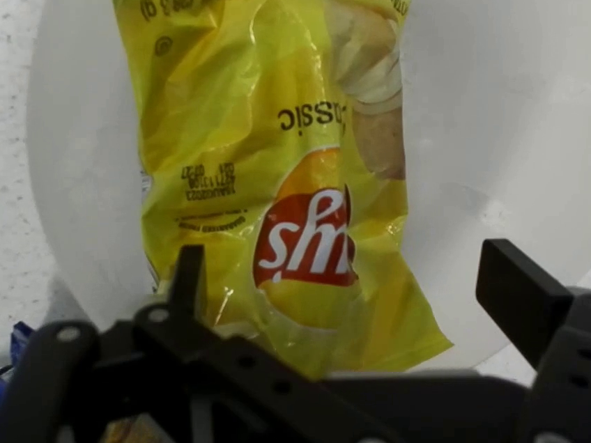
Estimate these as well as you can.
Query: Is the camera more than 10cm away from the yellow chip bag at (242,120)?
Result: Yep
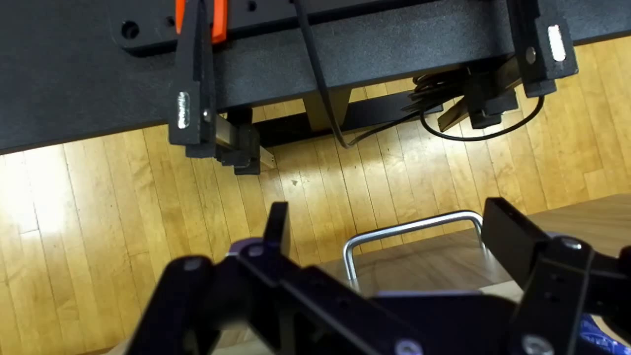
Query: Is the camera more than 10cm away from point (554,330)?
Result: Nope
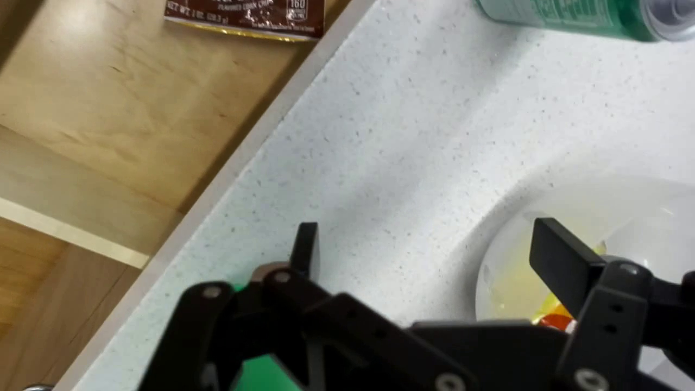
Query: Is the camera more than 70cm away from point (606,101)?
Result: Nope
